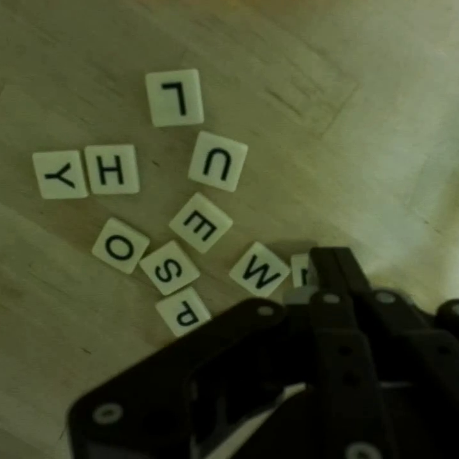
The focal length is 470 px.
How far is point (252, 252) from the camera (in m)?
0.18
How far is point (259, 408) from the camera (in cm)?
11.8
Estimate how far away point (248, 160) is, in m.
0.17
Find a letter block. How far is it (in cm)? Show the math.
Location: (200, 224)
Opposite edges: (183, 207), (218, 239)
Size in the image = √((218 − 183)² + (239 − 207)²) = 47 px
Actual size ≈ 1.9 cm
Distance = focal length × actual size ÷ size in the image = 470 × 1.9 ÷ 47 = 19.0 cm
